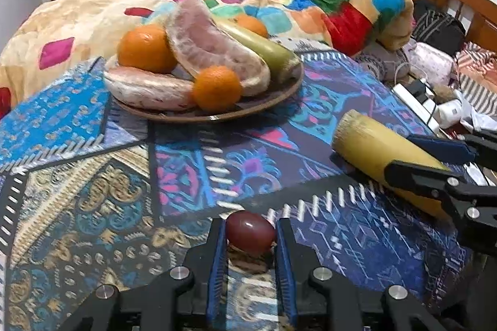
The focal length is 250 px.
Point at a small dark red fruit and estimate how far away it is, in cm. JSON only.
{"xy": [250, 232], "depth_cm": 11.0}
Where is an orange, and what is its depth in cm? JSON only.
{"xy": [217, 86], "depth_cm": 17.4}
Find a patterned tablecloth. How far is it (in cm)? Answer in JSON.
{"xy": [89, 185], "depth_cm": 15.1}
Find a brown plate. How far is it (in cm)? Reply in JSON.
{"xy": [284, 92], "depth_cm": 20.3}
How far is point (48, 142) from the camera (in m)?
0.18
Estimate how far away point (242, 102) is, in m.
0.21
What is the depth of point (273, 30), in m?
0.52
